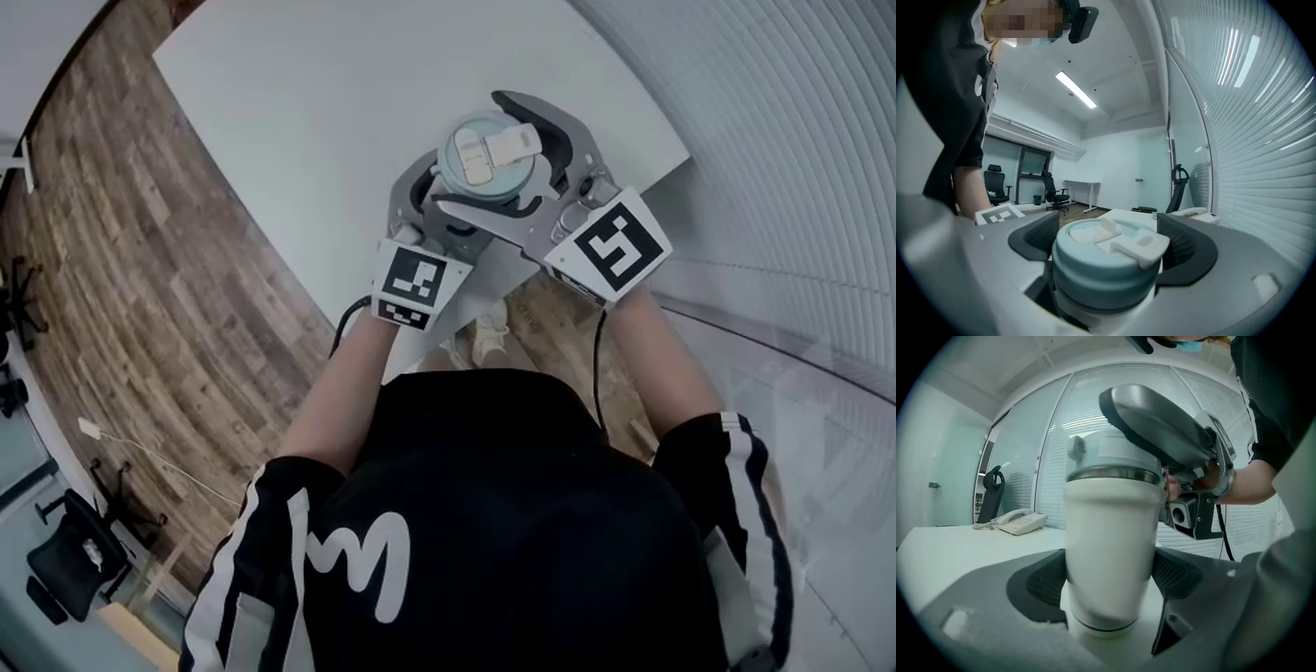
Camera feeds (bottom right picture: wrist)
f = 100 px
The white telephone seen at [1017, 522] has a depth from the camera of 33.3 centimeters.
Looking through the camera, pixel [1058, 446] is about 53.0 centimeters away.
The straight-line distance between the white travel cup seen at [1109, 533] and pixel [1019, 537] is 40.5 centimeters.
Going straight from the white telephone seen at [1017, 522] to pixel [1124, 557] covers 49.0 centimeters.
